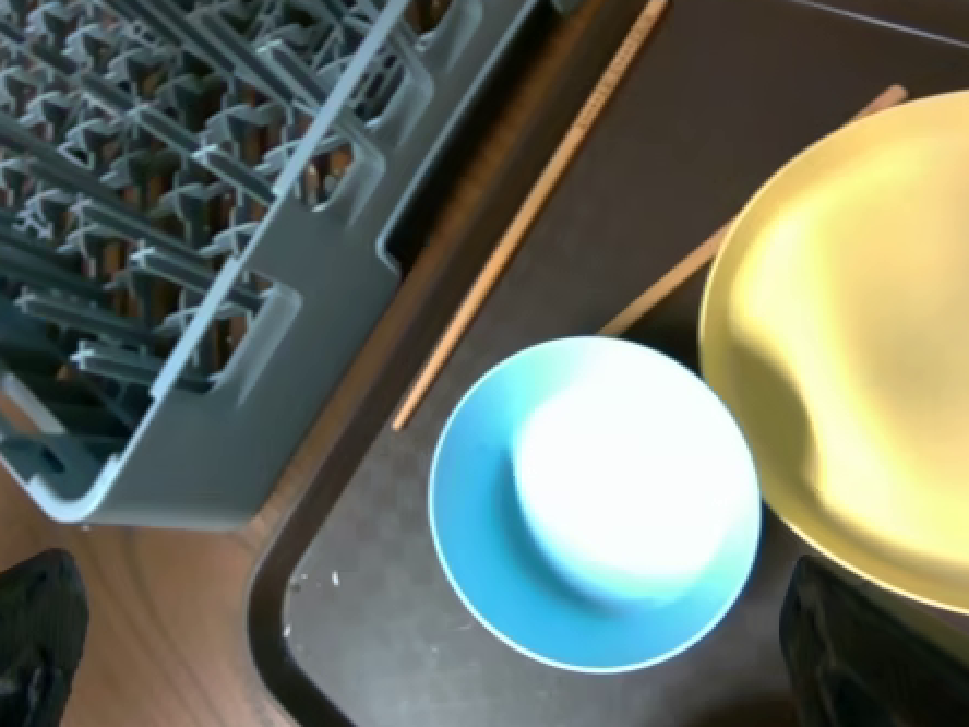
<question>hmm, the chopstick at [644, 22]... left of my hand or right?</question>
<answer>right</answer>
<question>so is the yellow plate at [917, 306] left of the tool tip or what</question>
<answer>No</answer>
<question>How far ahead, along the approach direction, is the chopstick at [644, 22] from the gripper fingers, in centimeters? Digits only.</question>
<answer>29.3</answer>
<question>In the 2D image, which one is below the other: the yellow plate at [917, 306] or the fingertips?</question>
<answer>The fingertips</answer>
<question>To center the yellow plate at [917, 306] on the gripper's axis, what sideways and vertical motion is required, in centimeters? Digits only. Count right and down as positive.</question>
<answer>[18.5, 2.1]</answer>
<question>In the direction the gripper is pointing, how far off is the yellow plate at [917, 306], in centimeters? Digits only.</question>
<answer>17.8</answer>
